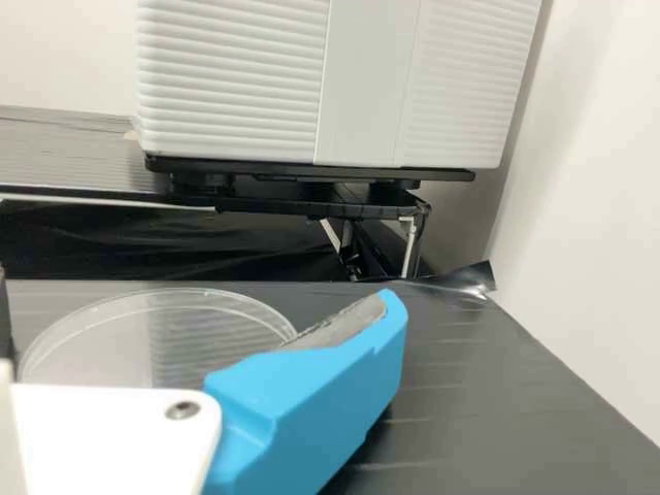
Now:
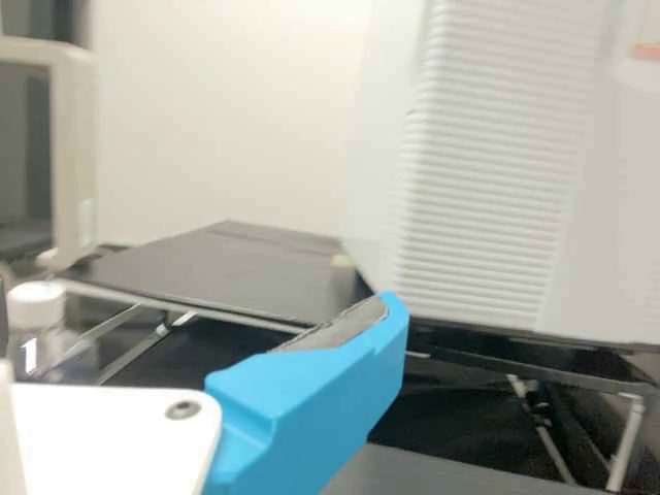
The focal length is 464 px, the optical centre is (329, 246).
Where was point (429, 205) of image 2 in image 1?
[174, 16]
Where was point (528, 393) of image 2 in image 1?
[342, 248]
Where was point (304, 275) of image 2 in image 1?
[82, 149]
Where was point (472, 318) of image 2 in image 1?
[247, 153]
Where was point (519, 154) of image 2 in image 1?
out of view
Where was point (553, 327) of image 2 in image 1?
[329, 156]
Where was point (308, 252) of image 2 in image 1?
[98, 130]
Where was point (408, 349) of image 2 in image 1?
[194, 203]
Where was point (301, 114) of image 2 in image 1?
out of view
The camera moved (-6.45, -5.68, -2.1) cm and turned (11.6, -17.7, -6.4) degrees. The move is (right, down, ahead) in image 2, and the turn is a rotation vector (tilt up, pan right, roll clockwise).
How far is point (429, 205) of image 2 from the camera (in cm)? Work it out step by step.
Same point in image 1: (174, 16)
Lens distortion: small
Without the rotation = (174, 16) rotated by (-11.6, 17.7, 6.4) degrees = (347, 125)
Parallax in x = 347 - 429 = -82 px
Pixels from centre = 347 - 329 = 18 px
Depth = (focal length * move right - pixels from centre * move ahead) / parallax = (464 * (-6.45) - 18 * (-2.1)) / (-82) = (-2992.8 - (-37.8)) / (-82) = -2955 / (-82) = 36.0 cm
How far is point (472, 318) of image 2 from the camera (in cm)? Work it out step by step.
Same point in image 1: (247, 153)
Lens distortion: small
Without the rotation = (247, 153) rotated by (-11.6, 17.7, 6.4) degrees = (397, 249)
Parallax in x = 397 - 472 = -75 px
Pixels from centre = 397 - 329 = 68 px
Depth = (focal length * move right - pixels from centre * move ahead) / parallax = (464 * (-6.45) - 68 * (-2.1)) / (-75) = (-2992.8 - (-142.8)) / (-75) = -2850 / (-75) = 38.0 cm
